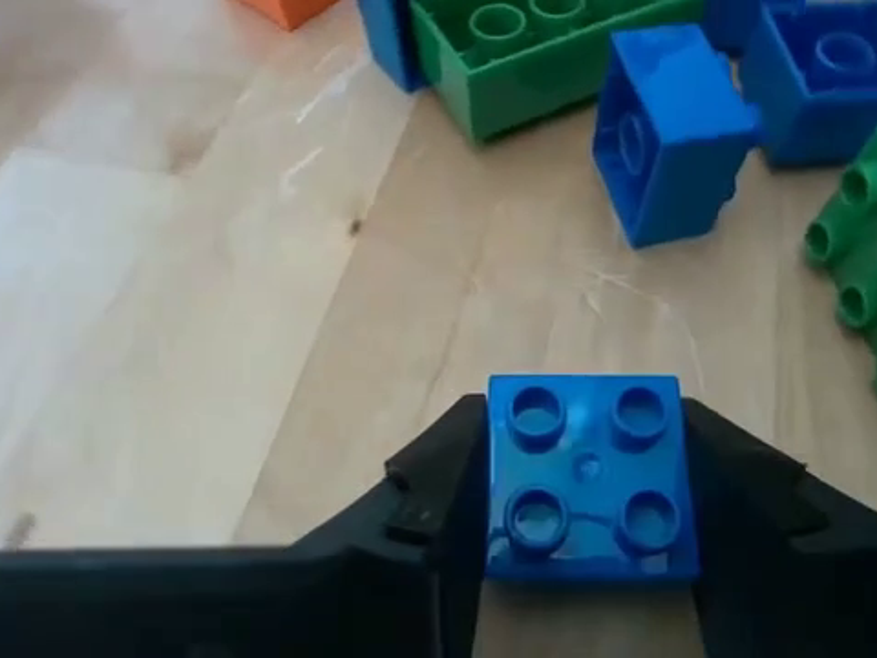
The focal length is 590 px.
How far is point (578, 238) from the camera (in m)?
0.13
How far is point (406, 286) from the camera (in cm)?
12.2
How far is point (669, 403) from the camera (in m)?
0.09
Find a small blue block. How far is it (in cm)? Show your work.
Location: (592, 521)
Edges: (592, 377), (592, 580)
Span in pixels = 580 - 377 = 203 px
Physical span ~ 3.1 cm
Depth = focal length * physical span / span in pixels = 590 * 3.1 / 203 = 9.0 cm
